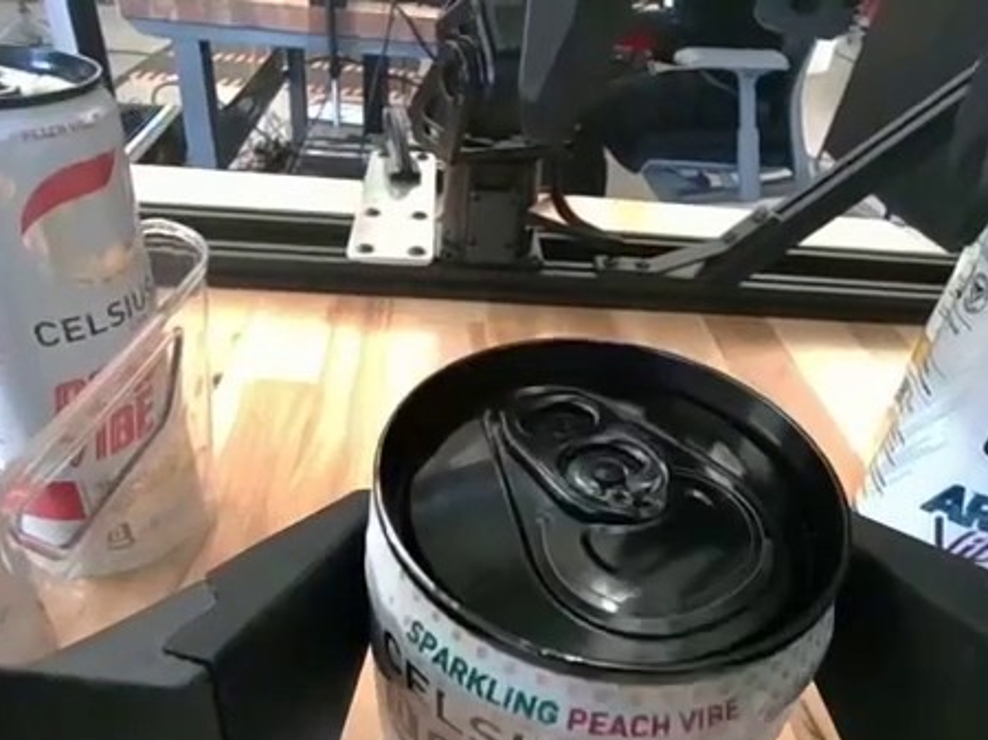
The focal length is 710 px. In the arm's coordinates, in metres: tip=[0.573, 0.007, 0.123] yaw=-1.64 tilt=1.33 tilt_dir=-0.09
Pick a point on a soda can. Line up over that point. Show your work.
Soda can: at (607, 484)
Going straight down, the gripper lands at: (589, 526)
Error right in the picture: about -0.002 m
Error up in the picture: about -0.015 m (measured parallel to the ground, though from here the point appears above the landing spot)
Picture right, in the arm's axes = (cos(yaw), sin(yaw)) = (cos(-1.64), sin(-1.64)) = (-0.069, -0.998)
Picture up, in the arm's axes = (-sin(yaw), cos(yaw)) = (0.998, -0.069)
Move = error right * picture right + error up * picture up = -0.002 * (-0.069, -0.998) + (-0.015) * (0.998, -0.069) = (-0.015, 0.003) m
New position = tip + move = (0.573, 0.007) + (-0.015, 0.003) = (0.558, 0.010) m
Length of the move = sqrt((-0.015)^2 + 0.003^2) = 0.015 m
Lined up to begin with (within 0.02 m)? 0.015 < 0.02, so yes
